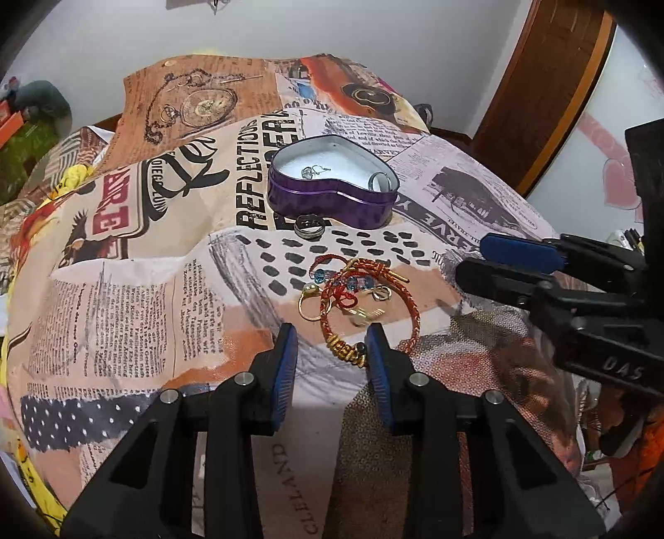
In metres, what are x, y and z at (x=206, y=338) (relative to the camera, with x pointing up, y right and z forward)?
(-0.036, -0.063, 0.113)

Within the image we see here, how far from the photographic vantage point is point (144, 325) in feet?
0.417

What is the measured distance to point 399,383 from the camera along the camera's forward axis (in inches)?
3.06

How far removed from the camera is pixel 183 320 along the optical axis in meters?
0.122

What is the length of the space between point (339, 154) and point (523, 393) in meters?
0.231

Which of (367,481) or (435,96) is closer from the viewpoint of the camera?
(367,481)

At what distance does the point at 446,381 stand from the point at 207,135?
1.275 ft

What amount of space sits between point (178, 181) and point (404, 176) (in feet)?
0.786

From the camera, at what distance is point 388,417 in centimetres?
6.9

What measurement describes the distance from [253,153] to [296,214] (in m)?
0.108

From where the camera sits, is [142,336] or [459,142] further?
[459,142]

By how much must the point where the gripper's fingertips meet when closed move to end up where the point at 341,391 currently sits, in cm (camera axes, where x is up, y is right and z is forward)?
(-2.1, 0.4, -2.5)

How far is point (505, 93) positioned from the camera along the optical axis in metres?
1.285

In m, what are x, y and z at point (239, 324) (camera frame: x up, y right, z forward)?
(-0.029, -0.047, 0.120)

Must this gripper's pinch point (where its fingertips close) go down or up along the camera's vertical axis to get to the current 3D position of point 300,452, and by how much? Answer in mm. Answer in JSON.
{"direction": "down", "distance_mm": 39}

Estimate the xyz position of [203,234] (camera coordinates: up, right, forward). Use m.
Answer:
(0.023, -0.092, 0.163)

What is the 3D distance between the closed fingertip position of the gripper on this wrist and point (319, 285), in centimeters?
3.1

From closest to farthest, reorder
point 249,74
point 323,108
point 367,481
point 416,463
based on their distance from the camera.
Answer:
point 416,463 → point 367,481 → point 323,108 → point 249,74

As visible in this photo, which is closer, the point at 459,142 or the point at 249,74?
the point at 249,74

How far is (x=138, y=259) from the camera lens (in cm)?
14.8

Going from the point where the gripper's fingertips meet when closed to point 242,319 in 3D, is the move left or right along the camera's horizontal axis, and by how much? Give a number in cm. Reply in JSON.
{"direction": "left", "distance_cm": 4.6}

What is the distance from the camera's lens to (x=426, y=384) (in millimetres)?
73

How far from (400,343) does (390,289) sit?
37 mm

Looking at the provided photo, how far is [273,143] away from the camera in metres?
0.252

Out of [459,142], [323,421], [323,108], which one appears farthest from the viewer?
[459,142]

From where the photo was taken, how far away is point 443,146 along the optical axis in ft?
1.059

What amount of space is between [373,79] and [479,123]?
1.680 meters
